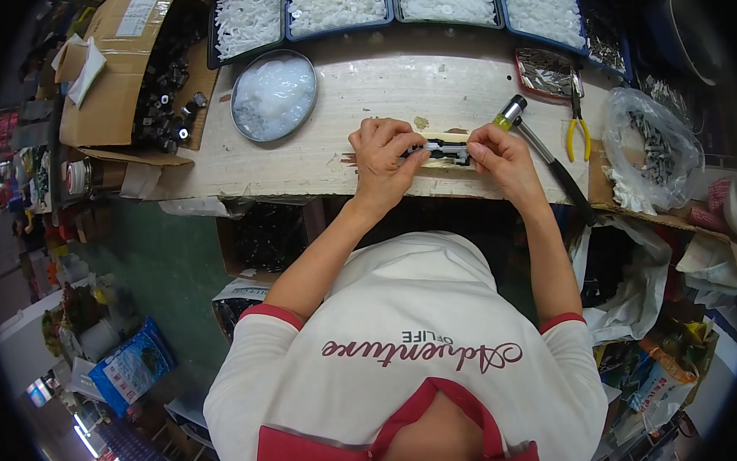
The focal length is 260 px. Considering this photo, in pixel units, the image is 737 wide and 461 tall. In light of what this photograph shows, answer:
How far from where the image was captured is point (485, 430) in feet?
0.405

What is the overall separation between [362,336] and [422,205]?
401mm

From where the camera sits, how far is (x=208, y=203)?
1.277 ft

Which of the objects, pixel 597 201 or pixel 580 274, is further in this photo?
pixel 580 274

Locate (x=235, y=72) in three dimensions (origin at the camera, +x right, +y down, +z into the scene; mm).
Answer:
(-226, -267, 334)

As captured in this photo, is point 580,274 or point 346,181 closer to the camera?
point 346,181

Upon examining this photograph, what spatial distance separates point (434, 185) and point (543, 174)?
0.167 m

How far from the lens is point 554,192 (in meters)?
0.303

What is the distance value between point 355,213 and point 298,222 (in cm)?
56.8

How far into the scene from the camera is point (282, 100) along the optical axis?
1.011ft

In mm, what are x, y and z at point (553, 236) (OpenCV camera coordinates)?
(213, 7, 242)

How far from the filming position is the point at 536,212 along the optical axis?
9.21 inches

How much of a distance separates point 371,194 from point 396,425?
0.224 meters

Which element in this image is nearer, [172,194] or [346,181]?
[346,181]

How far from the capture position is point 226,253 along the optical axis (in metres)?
0.902

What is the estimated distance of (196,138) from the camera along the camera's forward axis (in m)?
0.364

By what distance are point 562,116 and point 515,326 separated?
0.311 metres

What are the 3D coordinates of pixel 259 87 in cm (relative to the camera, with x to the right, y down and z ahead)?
(-15.8, -20.6, 30.8)

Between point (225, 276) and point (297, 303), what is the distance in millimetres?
1084

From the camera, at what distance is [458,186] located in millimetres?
327

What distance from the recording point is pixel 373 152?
262 millimetres
